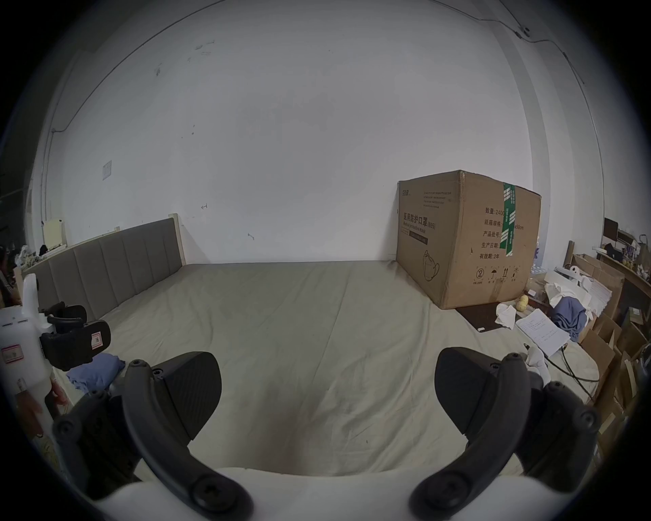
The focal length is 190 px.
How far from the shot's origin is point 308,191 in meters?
1.082

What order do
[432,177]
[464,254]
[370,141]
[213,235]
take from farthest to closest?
[213,235] > [370,141] > [432,177] > [464,254]

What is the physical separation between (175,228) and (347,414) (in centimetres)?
146.0

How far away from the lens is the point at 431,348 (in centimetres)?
43.7

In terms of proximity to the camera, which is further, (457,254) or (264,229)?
(264,229)

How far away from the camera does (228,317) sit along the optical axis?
1.959 ft

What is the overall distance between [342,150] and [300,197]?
375 mm

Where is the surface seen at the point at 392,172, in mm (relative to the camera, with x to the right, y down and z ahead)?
(406, -533, 1035)

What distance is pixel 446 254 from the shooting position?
0.602 meters

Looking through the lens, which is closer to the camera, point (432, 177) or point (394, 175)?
point (432, 177)

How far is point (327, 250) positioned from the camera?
1193mm

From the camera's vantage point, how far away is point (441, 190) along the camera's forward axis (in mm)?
600

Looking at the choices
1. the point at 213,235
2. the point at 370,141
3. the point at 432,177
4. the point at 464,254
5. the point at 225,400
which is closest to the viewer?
the point at 225,400

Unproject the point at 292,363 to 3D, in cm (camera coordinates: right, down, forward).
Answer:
(-7.8, 24.6, 41.9)

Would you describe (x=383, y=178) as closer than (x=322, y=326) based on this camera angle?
No

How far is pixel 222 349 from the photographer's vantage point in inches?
17.56

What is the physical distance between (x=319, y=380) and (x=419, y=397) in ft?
0.724

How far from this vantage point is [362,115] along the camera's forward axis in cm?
92.3

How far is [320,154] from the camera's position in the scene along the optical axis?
3.323 feet

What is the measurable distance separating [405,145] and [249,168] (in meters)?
0.965

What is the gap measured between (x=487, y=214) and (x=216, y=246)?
1468 millimetres

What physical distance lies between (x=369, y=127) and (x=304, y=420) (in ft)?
4.301

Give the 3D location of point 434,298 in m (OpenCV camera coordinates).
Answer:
(0.432, 0.149, 0.678)
